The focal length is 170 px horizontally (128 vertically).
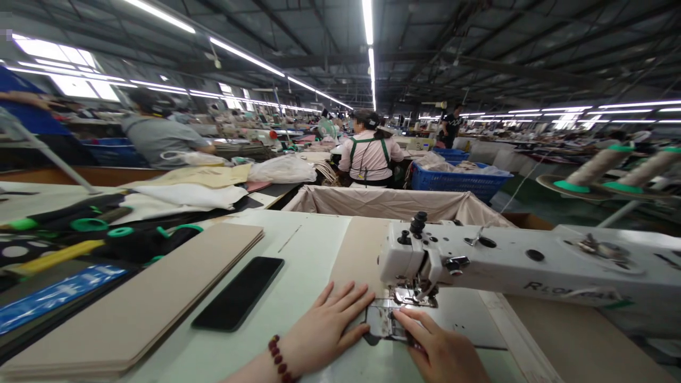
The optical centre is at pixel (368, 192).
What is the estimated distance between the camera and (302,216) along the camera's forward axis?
0.590 m

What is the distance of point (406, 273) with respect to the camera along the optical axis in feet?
0.777

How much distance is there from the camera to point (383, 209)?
102.1 centimetres

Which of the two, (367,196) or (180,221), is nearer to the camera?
(180,221)

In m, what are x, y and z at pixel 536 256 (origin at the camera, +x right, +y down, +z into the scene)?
(0.211, 0.107, 0.212)

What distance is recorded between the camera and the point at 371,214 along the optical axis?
1.026 metres

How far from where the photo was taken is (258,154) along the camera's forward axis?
109.2cm

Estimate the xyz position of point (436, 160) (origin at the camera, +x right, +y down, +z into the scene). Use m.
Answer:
(0.516, -0.326, 1.286)

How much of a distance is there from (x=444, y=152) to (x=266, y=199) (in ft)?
9.394

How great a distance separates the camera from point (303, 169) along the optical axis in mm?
994

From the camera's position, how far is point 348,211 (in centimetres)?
100.8

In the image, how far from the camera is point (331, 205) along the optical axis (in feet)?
3.237

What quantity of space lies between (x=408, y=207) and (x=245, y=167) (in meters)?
0.966

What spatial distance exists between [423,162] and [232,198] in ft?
4.210

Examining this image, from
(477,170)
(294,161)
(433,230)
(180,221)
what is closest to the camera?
(433,230)

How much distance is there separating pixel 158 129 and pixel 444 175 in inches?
86.25

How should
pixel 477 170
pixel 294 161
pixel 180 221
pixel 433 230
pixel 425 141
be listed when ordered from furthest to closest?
pixel 425 141 > pixel 477 170 > pixel 294 161 > pixel 180 221 > pixel 433 230

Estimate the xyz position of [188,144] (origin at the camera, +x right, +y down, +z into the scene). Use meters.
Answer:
(-1.473, -0.520, 1.371)

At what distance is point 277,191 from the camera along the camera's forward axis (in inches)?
34.41

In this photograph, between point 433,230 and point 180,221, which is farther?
point 180,221

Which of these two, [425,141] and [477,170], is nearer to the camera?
[477,170]

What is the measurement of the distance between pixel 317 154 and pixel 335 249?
1.287 metres

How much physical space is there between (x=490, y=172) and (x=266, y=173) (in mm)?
1592
